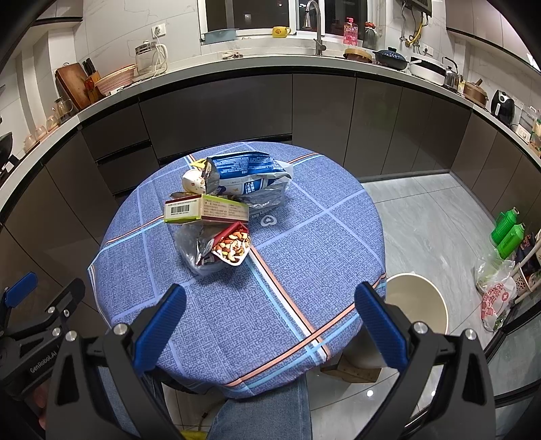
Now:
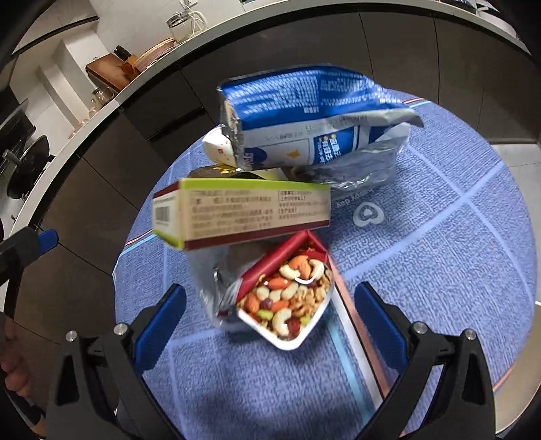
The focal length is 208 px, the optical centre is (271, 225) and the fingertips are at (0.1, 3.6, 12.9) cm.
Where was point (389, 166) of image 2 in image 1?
[279, 196]
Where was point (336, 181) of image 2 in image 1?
[251, 203]
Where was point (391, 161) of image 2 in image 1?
[280, 194]
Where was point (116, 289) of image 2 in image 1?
[98, 275]
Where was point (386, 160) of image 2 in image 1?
[277, 193]
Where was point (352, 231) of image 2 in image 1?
[260, 228]
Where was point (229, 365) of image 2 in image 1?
[201, 298]
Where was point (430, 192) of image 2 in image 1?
[304, 209]
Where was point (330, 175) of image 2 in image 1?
[249, 200]
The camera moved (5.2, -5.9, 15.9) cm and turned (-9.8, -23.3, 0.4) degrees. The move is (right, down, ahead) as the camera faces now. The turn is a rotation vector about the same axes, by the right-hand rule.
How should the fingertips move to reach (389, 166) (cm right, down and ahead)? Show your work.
Same point in image 1: (279, 196)
Lens distortion: too large to triangulate
Estimated depth ≈ 15.3 cm
Right of the camera ≈ 10.1 cm
Down from the camera ≈ -5.1 cm
Offset = (right, down, depth) − fingertips = (10.1, -5.1, 15.3) − (0.1, 3.6, 12.9) = (10.0, -8.7, 2.4) cm
Would the fingertips close on that exact spot? no
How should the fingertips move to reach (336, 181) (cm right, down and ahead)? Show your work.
Same point in image 1: (251, 203)
Lens distortion: small
With the camera's turn undone = (251, 203) rotated by (9.8, 23.3, -0.4) degrees = (339, 163)
Shift in y = 163 − 181 = -18 px
Pixels from centre = 163 − 225 = -62 px
Depth = (focal length × move down − pixels from centre × move ahead) ÷ shift = (208 × (-5.9) − (-62) × 15.9) ÷ (-18) = (-1227.2 − (-985.8)) ÷ (-18) = -241.4 ÷ (-18) = 13.4 cm
Right of the camera ≈ 4.4 cm
Down from the camera ≈ -3.0 cm
Offset = (right, down, depth) − fingertips = (4.4, -3.0, 13.4) − (0.1, 3.6, 12.9) = (4.3, -6.6, 0.5) cm
Would the fingertips close on that exact spot? no
